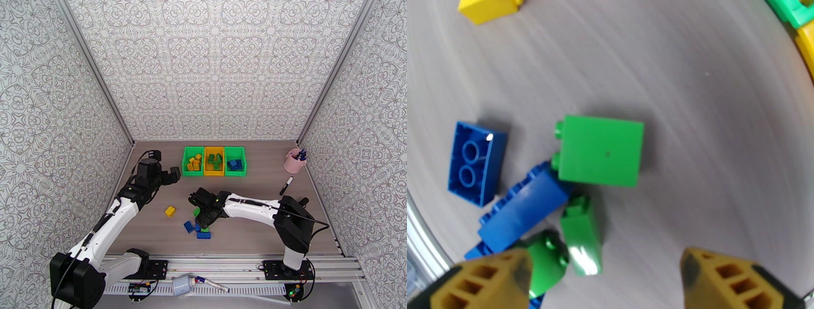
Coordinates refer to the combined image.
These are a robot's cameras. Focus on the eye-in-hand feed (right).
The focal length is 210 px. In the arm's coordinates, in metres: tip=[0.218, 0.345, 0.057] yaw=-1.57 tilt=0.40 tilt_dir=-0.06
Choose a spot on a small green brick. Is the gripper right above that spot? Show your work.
Small green brick: pixel (581, 241)
Going straight down, the gripper lands at: (610, 223)
Offset right in the image ≈ -0.016 m
Offset up in the image ≈ 0.002 m
Image right, in the arm's axes = (cos(yaw), sin(yaw)) = (cos(-1.57), sin(-1.57)) = (0.001, -1.000)
Image up, in the arm's axes = (-sin(yaw), cos(yaw)) = (1.000, 0.001)
Move = offset right * image right + offset up * image up = -0.016 * (0.001, -1.000) + 0.002 * (1.000, 0.001) = (0.002, 0.016) m
Target = tip + move = (0.218, 0.345) + (0.002, 0.016) = (0.220, 0.361) m
Length of the move = sqrt(0.002^2 + 0.016^2) = 0.016 m
Lined up (within 0.02 m)? 0.016 < 0.02, so yes
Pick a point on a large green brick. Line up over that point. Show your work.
Large green brick: pixel (601, 151)
Going straight down, the gripper lands at: (610, 223)
Offset right in the image ≈ -0.005 m
Offset up in the image ≈ 0.051 m
Image right, in the arm's axes = (cos(yaw), sin(yaw)) = (cos(-1.57), sin(-1.57)) = (0.001, -1.000)
Image up, in the arm's axes = (-sin(yaw), cos(yaw)) = (1.000, 0.001)
Move = offset right * image right + offset up * image up = -0.005 * (0.001, -1.000) + 0.051 * (1.000, 0.001) = (0.051, 0.005) m
Target = tip + move = (0.218, 0.345) + (0.051, 0.005) = (0.269, 0.350) m
Length of the move = sqrt(0.051^2 + 0.005^2) = 0.051 m
Lined up already (within 0.02 m)? 0.051 >= 0.02, so no
